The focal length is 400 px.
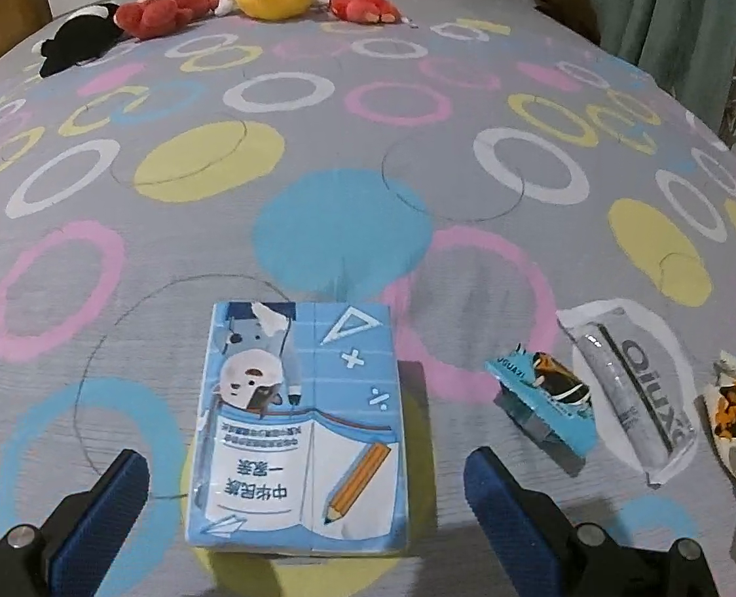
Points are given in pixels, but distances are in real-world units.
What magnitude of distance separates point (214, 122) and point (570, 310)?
299 millimetres

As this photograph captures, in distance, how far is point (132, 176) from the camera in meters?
0.247

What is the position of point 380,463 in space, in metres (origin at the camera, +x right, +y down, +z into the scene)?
(0.004, 0.047, 0.108)

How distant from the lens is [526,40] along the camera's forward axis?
0.611 meters

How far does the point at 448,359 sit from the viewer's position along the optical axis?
17.8 centimetres

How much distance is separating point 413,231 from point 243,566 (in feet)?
0.616

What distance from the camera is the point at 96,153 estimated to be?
0.271 metres

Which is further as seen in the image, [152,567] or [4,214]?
[4,214]

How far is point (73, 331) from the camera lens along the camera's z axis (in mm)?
164

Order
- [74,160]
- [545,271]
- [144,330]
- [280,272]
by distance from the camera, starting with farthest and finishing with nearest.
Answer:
[74,160] → [545,271] → [280,272] → [144,330]

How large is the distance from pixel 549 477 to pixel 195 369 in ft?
0.531

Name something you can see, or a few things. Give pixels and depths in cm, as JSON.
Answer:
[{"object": "small blue wrapper", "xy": [545, 400], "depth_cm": 13.4}, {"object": "silver wrapper", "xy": [630, 396], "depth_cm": 16.3}, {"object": "blue tissue pack", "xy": [300, 430], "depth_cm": 11.0}]

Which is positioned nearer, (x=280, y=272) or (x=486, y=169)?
(x=280, y=272)

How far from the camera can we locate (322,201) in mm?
236

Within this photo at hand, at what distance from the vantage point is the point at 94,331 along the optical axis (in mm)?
166

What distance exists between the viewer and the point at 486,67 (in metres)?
0.451

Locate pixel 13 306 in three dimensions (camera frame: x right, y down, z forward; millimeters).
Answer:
(-207, -1, 169)

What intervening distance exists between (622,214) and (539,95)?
0.222 meters
